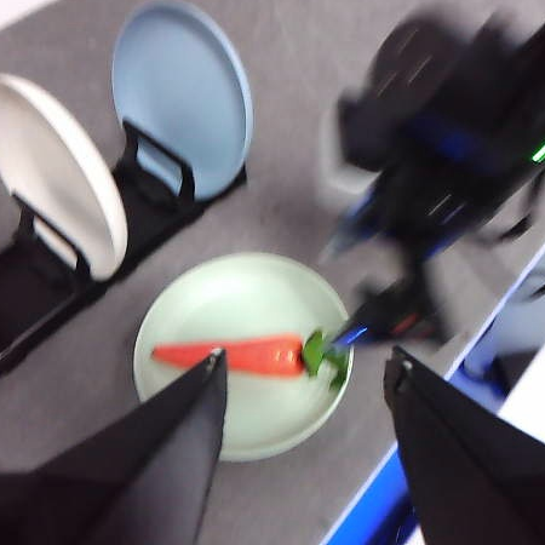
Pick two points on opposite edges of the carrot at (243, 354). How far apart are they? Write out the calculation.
True size ≈ 13.5 cm
Edge pixels: (153, 354), (300, 354)
Size in the image = 300 - 153 = 147 px
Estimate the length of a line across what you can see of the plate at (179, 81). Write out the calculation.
True size ≈ 18.8 cm
Edge pixels: (123, 26), (246, 151)
Size in the image = √((246 - 123)² + (151 - 26)²) = 175 px
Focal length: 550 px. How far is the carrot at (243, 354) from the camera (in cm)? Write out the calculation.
Depth = focal length × true size / size in the image = 550 × 13.5 / 147 = 50.5 cm
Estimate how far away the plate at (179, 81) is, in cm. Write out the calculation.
Depth = focal length × true size / size in the image = 550 × 18.8 / 175 = 59.1 cm
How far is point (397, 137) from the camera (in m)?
0.300
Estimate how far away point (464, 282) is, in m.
0.572
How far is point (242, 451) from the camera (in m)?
0.461
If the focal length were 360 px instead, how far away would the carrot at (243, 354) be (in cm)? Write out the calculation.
Depth = focal length × true size / size in the image = 360 × 13.5 / 147 = 33.1 cm
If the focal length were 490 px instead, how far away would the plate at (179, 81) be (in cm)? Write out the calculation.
Depth = focal length × true size / size in the image = 490 × 18.8 / 175 = 52.6 cm
